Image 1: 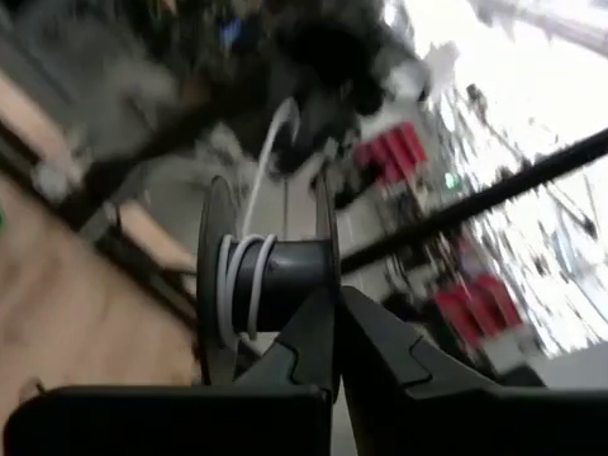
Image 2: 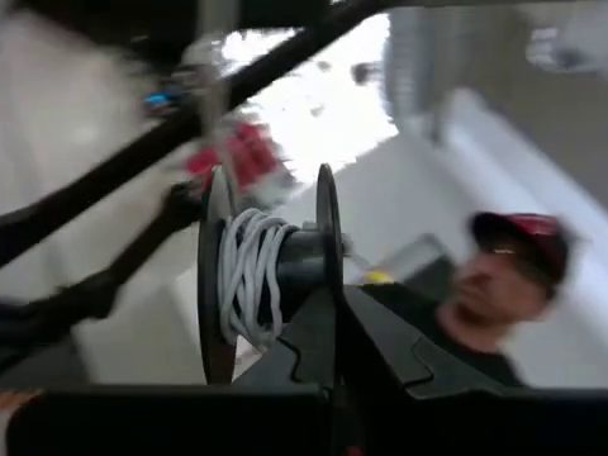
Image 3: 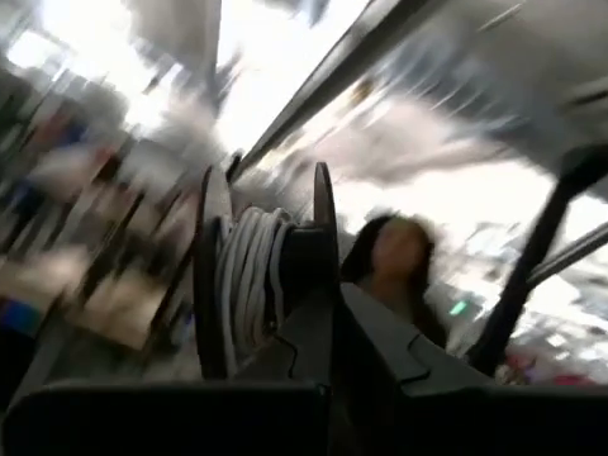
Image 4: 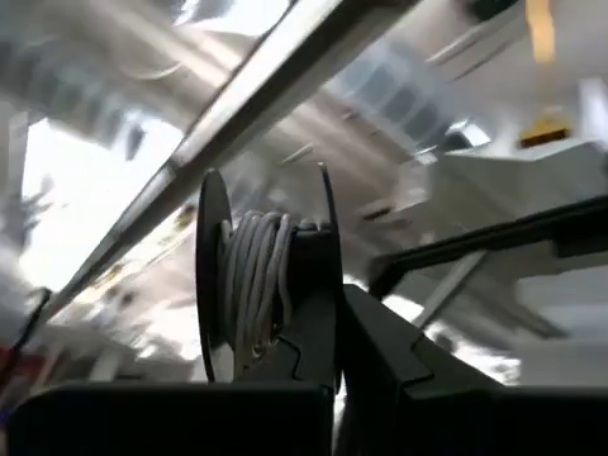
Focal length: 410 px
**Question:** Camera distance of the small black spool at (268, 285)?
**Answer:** approximately 11 cm

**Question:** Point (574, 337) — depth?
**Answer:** approximately 311 cm

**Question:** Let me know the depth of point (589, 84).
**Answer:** approximately 154 cm

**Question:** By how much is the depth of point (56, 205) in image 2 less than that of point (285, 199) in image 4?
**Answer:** 243 cm

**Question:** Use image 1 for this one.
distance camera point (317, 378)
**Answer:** approximately 6 cm

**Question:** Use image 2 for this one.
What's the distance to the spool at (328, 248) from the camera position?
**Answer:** approximately 11 cm

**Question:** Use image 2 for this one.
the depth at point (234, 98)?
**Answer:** approximately 54 cm

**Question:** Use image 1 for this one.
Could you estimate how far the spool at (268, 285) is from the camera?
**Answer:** approximately 11 cm

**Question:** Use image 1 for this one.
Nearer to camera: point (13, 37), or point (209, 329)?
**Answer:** point (209, 329)

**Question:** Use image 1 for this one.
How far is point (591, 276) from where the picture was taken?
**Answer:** approximately 359 cm

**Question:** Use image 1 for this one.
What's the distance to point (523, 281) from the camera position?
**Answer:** approximately 395 cm

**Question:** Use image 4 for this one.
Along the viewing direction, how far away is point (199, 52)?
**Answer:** approximately 213 cm

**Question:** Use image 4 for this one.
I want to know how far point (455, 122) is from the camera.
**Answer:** approximately 164 cm

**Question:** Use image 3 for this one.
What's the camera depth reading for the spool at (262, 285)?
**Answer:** approximately 11 cm

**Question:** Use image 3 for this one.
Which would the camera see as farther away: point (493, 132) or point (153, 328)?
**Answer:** point (493, 132)

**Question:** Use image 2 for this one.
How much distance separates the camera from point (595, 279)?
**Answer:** approximately 283 cm

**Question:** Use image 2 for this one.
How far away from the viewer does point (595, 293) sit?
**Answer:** approximately 280 cm

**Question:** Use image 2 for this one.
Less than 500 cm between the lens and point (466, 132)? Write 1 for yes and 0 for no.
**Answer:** 1

